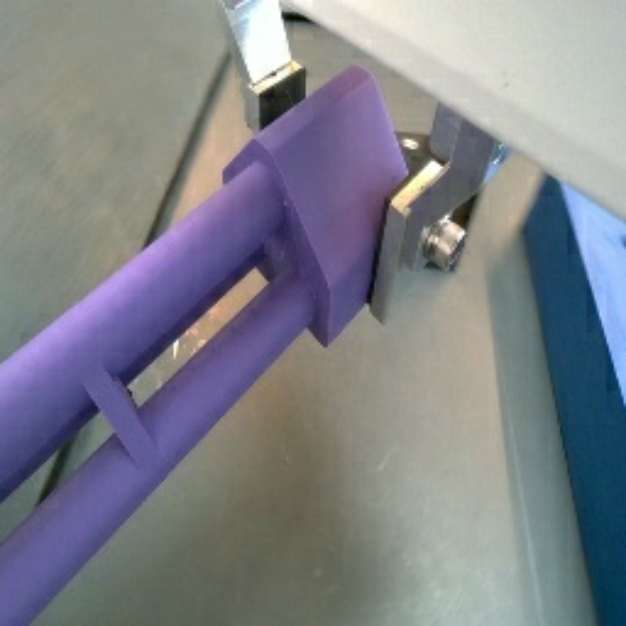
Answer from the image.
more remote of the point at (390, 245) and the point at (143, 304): point at (390, 245)
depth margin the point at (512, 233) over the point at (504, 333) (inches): 1.7
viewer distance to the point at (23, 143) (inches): 9.1
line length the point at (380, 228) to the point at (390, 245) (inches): 0.4
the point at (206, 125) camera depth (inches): 14.3
